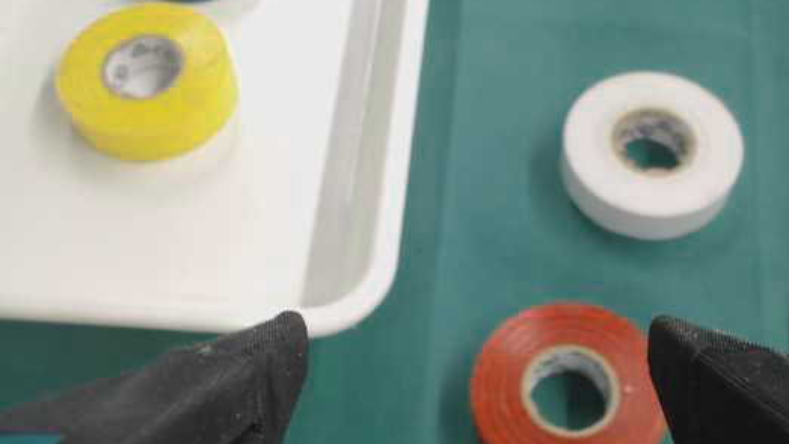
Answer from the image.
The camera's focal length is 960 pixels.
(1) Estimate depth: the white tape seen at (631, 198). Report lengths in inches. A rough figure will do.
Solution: approx. 16 in
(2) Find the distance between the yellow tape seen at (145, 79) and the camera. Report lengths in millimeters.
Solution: approx. 436 mm
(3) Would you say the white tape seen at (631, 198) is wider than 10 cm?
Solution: nope
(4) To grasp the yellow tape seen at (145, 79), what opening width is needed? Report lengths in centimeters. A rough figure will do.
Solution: approx. 7 cm
